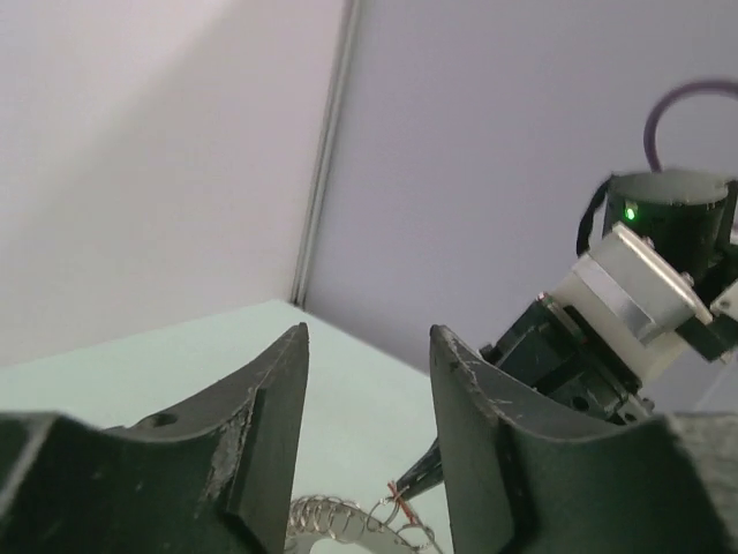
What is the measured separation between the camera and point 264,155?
88.9 centimetres

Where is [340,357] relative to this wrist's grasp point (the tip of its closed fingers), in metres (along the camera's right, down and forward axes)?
(-0.060, 0.129, 0.719)

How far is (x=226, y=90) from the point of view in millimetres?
761

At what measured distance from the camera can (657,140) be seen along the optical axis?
2.321 feet

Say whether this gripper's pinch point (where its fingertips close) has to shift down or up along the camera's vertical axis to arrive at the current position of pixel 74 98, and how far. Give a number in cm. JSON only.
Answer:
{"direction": "up", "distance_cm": 25.4}

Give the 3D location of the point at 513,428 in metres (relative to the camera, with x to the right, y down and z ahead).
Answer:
(0.021, 0.022, 0.066)

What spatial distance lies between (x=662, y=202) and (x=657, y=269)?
0.08 meters

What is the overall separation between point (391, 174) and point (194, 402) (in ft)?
2.99

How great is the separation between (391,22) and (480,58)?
21.4cm

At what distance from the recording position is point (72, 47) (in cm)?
55.5

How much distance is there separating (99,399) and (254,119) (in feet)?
1.76

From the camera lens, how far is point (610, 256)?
0.601ft

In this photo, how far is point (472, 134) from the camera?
2.805 ft

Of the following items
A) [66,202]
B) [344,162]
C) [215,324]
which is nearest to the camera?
[66,202]

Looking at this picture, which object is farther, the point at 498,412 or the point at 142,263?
the point at 142,263

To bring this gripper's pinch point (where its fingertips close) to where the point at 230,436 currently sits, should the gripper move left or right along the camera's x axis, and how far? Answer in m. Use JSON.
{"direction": "left", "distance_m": 0.020}

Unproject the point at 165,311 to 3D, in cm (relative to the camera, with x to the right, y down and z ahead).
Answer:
(-38.2, 5.6, 82.7)

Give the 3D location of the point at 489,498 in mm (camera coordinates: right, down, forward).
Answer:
(20, 37, 76)

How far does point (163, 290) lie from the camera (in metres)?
0.81

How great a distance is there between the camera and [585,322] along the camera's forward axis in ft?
0.72

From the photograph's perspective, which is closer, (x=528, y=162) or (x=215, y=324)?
(x=528, y=162)

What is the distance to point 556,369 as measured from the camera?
22.2cm

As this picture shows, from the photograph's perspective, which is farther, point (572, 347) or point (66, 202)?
point (66, 202)

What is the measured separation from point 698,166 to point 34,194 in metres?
0.95

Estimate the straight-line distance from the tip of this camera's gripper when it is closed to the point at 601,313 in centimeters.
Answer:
12.7

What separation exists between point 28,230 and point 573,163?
831 millimetres

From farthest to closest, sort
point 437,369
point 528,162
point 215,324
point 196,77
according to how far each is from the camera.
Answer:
1. point 215,324
2. point 528,162
3. point 196,77
4. point 437,369
